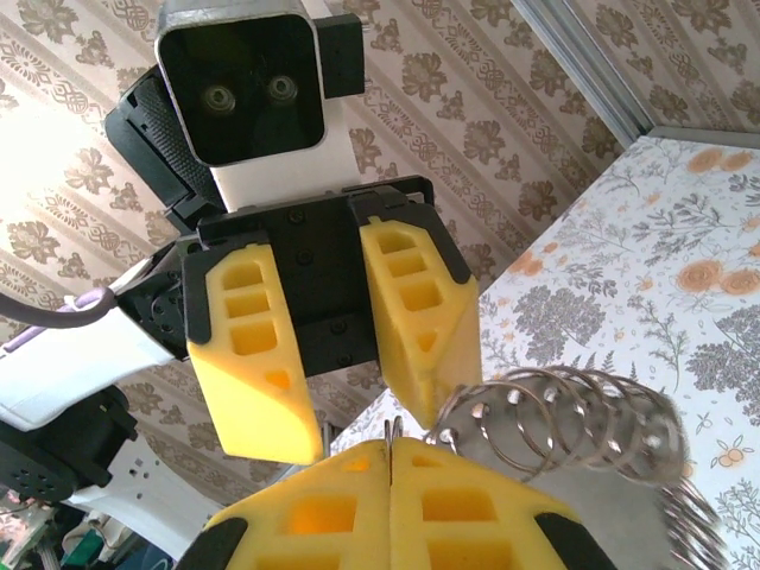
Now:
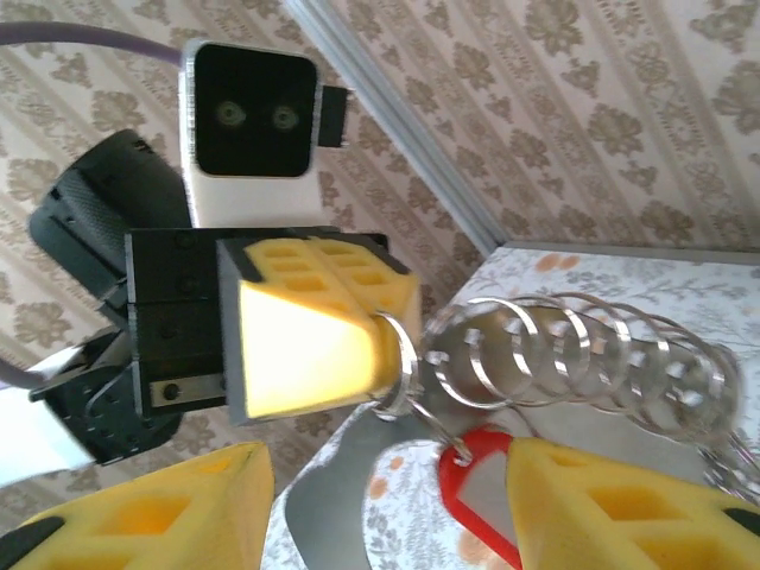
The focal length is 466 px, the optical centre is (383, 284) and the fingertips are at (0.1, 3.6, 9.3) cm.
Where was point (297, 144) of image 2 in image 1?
[305, 110]
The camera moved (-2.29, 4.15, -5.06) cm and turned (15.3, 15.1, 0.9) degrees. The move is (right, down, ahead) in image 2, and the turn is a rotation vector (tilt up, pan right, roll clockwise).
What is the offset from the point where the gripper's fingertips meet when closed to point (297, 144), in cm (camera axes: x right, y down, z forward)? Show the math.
Same point in image 1: (305, 110)
Lens distortion: small
Without the rotation = (305, 110) rotated by (-15.3, -15.1, -0.9) degrees = (177, 236)
Parallax in x = 177 - 297 = -120 px
Pixels from centre = 177 - 383 = -206 px
Depth = (focal length * move right - pixels from centre * move ahead) / parallax = (466 * (-2.29) - (-206) * (-5.06)) / (-120) = (-1067.14 - 1042.36) / (-120) = -2109.5 / (-120) = 17.6 cm
Right of the camera = (x - centre x) * depth / focal length = (297 - 383) * 17.6 / 466 = -3.2 cm
Down from the camera = (y - centre y) * depth / focal length = (144 - 284) * 17.6 / 466 = -5.3 cm
From the fingertips = (right, down, depth) - fingertips = (-3.2, -5.3, 17.6) - (0.1, 3.6, 9.3) = (-3.3, -8.9, 8.3) cm
Would the fingertips close on that exact spot? no
